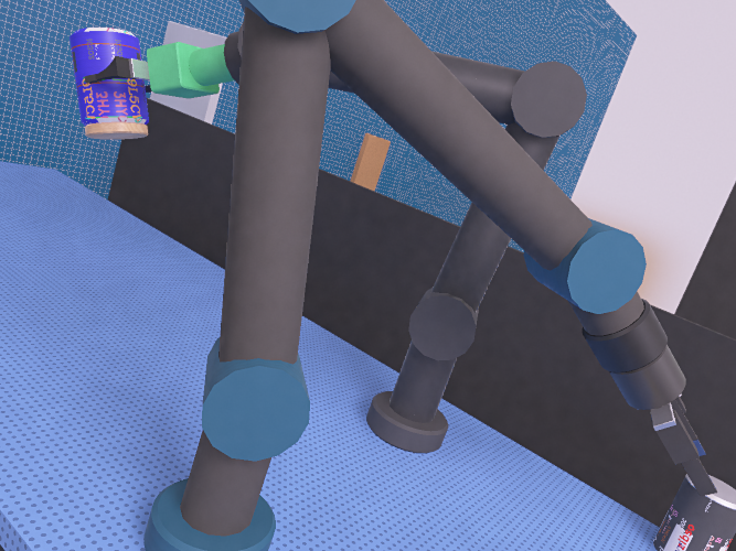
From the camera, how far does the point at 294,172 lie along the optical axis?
41.7 cm

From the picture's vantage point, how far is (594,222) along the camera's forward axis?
54.4 cm

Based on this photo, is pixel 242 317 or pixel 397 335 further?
pixel 397 335

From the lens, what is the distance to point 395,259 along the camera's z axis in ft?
4.158

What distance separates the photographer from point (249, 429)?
0.452 metres

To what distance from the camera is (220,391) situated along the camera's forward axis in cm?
43.8

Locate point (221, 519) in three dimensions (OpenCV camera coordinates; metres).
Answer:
(-0.118, 0.198, 0.485)

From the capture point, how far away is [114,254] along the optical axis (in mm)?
1179

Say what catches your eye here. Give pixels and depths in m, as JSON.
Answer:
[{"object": "jar", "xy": [108, 97], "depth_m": 0.818}, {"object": "can", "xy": [701, 520], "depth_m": 0.695}]

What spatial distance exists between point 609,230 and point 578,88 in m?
0.245

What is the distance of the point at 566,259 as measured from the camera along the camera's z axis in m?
0.522

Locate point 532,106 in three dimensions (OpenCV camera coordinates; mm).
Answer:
(195, -201, 692)

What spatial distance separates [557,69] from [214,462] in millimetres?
556

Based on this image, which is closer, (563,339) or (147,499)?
(147,499)

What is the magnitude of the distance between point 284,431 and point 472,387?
763mm

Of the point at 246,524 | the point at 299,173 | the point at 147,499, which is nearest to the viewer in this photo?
the point at 299,173

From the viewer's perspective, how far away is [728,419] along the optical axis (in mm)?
909

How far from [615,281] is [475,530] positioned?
33.2 cm
